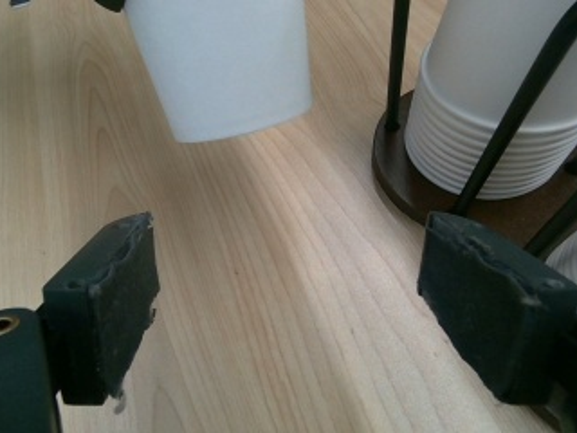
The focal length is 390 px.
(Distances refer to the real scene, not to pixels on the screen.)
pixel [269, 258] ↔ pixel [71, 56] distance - 10.3 in
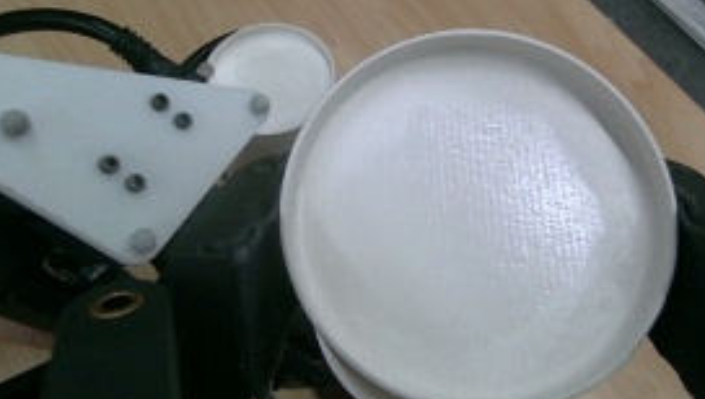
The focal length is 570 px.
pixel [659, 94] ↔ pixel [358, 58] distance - 8.8 in
